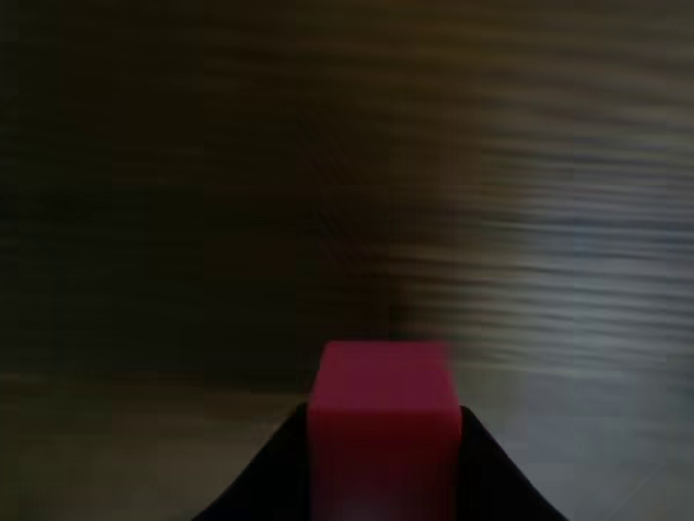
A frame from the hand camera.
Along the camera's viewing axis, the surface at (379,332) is 0.119 m out.
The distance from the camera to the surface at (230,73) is 0.107 m.
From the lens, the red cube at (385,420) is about 0.078 m away.
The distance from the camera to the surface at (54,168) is 0.115 m.
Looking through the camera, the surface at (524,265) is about 0.112 m away.
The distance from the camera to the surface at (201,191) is 0.113 m.
